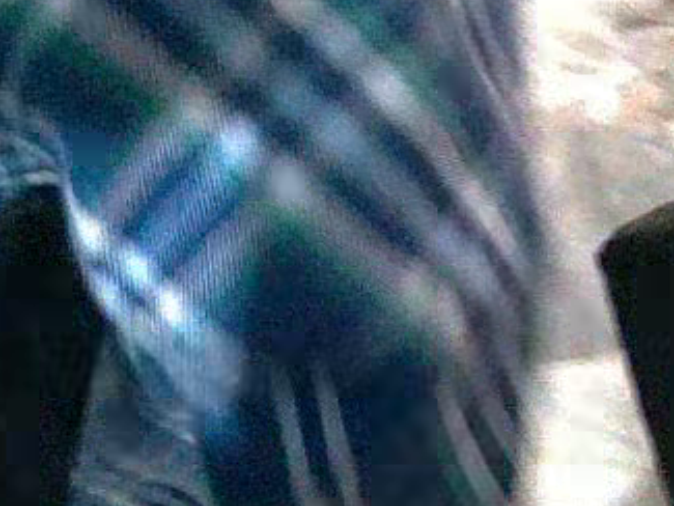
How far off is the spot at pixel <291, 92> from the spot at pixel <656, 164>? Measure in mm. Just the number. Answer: 1022
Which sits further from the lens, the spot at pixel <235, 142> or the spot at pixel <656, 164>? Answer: spot at pixel <656, 164>
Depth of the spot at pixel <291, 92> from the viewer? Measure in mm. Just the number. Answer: 74
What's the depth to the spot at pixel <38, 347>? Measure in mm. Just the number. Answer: 75
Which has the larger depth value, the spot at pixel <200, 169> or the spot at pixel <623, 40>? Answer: spot at pixel <623, 40>
